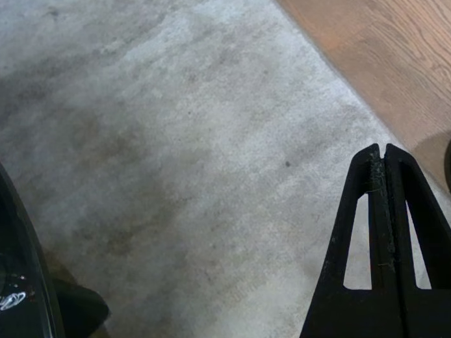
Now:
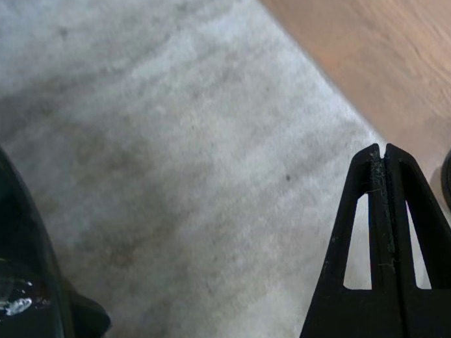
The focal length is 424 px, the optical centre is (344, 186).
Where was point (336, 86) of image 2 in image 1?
[336, 69]
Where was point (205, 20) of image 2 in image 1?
[201, 0]
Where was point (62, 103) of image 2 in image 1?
[54, 86]
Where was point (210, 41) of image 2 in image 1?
[206, 22]
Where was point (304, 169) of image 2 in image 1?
[304, 155]
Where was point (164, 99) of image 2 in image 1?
[160, 82]
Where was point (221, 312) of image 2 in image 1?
[220, 301]
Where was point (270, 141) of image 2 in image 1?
[268, 126]
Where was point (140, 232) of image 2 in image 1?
[137, 219]
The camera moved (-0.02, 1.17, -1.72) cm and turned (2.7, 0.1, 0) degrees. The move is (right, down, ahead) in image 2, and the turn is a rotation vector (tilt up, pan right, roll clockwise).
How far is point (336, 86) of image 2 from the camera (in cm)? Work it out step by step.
Match in image 1: (336, 69)
Lens distortion: small
Without the rotation = (336, 69) rotated by (-2.7, -0.1, 0) degrees = (335, 90)
Parallax in y = 90 - 86 = 4 px, too small to triangulate
Estimated depth ≈ 89.2 cm
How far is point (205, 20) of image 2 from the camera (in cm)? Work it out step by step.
Match in image 1: (201, 0)
Lens distortion: small
Without the rotation = (201, 0) rotated by (-2.7, -0.1, 0) degrees = (203, 23)
Parallax in y = 23 - 20 = 3 px, too small to triangulate
Estimated depth ≈ 96.1 cm
